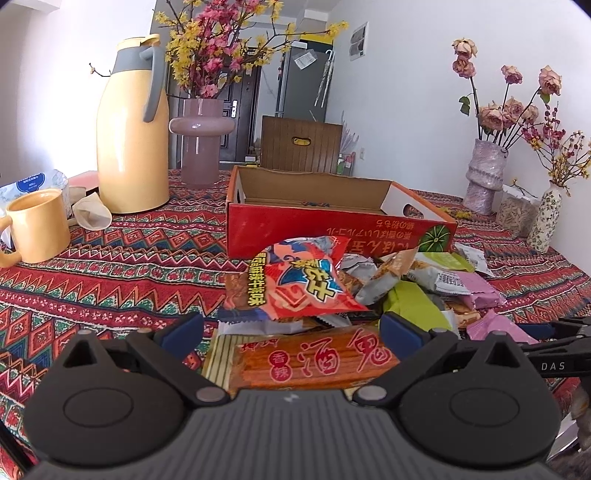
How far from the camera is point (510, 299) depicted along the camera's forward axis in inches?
12.16

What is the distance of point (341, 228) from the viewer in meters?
0.33

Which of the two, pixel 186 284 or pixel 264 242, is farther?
pixel 264 242

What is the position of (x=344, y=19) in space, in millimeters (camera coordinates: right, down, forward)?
(572, -2506, 2250)

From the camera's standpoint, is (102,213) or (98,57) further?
(98,57)

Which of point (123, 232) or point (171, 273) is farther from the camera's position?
point (123, 232)

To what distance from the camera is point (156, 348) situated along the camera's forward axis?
7.8 centimetres

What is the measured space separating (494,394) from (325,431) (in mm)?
43

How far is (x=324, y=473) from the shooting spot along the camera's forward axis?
0.04 meters

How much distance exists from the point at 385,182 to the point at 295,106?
2.79m

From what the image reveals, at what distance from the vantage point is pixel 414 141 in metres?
1.36

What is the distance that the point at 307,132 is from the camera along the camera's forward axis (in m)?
1.27

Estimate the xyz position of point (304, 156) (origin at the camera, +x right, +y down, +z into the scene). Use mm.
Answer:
(59, -439, 1301)

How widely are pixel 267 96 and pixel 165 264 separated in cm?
465.6

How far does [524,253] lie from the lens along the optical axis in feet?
1.60

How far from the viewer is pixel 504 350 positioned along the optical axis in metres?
0.07

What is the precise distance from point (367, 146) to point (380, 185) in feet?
5.19

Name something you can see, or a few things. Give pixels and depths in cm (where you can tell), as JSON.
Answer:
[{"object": "yellow thermos jug", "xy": [133, 136], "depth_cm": 36.1}, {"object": "open red cardboard box", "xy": [332, 229]}, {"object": "yellow mug", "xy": [37, 225]}, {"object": "pink vase", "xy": [201, 144], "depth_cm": 54.0}]
